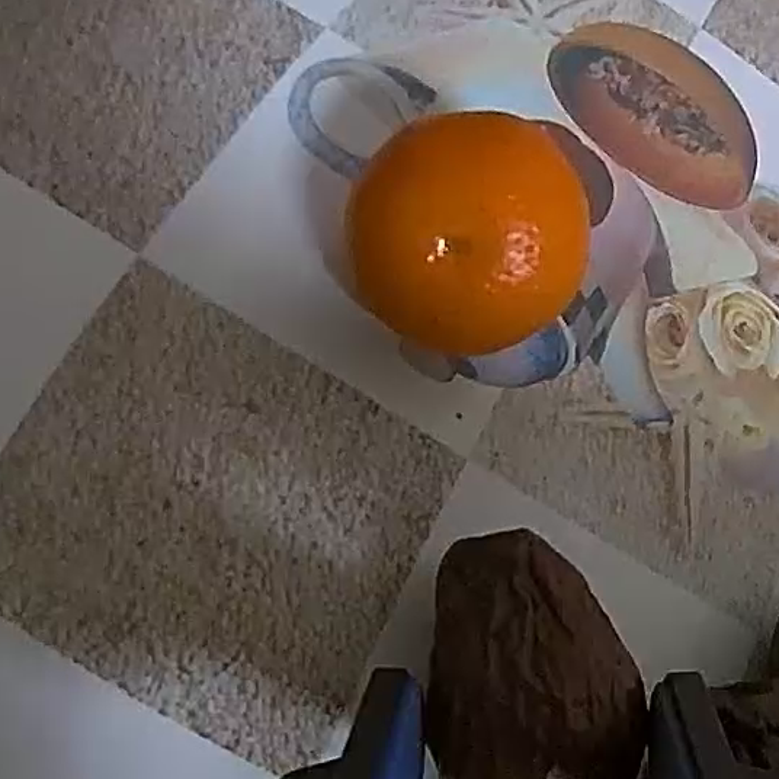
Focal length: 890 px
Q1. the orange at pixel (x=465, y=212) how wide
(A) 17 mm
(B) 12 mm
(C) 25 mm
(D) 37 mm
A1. (D)

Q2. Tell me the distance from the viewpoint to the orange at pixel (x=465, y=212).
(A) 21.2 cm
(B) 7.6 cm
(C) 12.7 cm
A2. (C)

